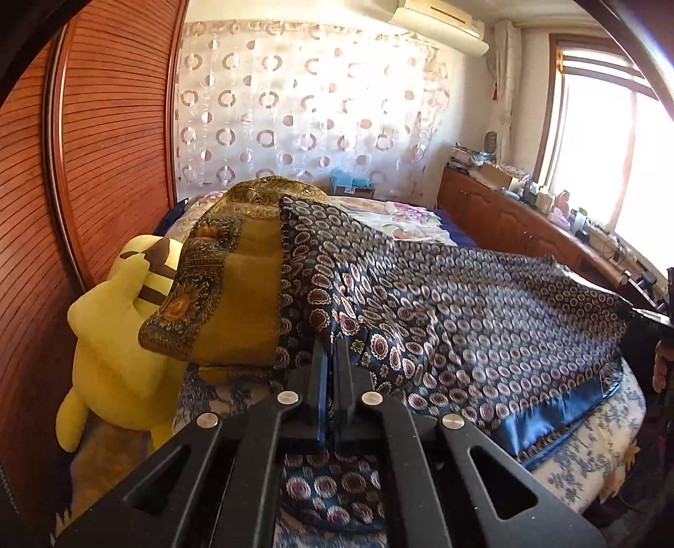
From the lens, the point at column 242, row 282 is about 8.5 in away.
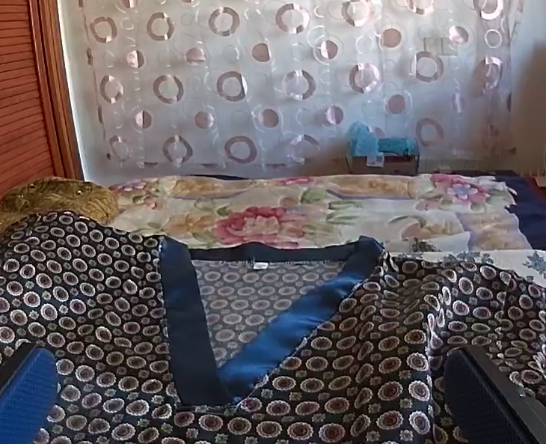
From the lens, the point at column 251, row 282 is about 17.2 in away.
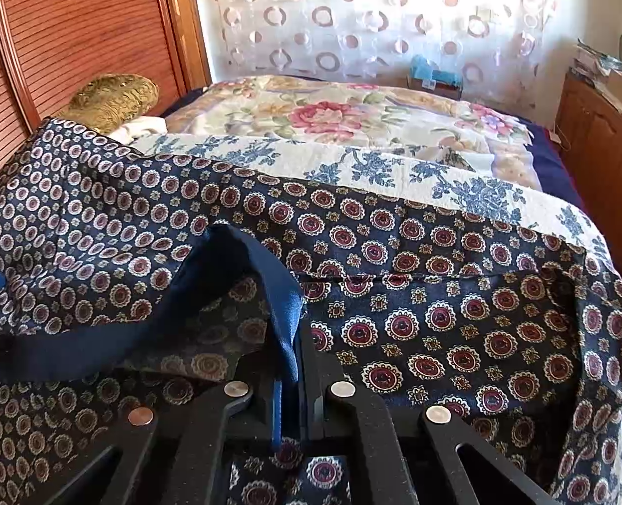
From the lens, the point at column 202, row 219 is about 8.4 in away.
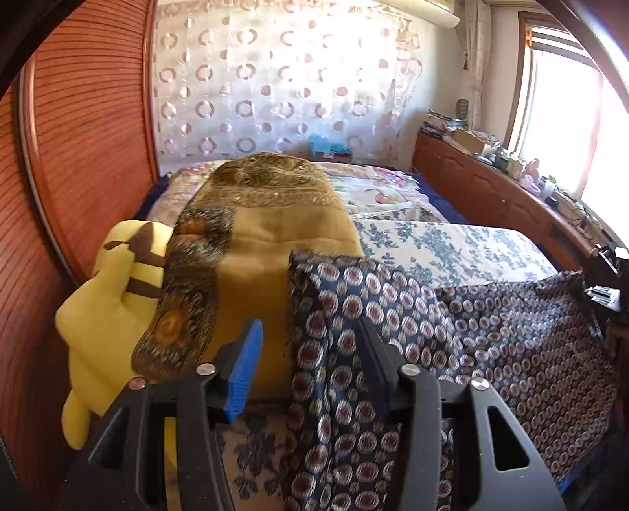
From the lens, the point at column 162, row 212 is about 27.3 in away.
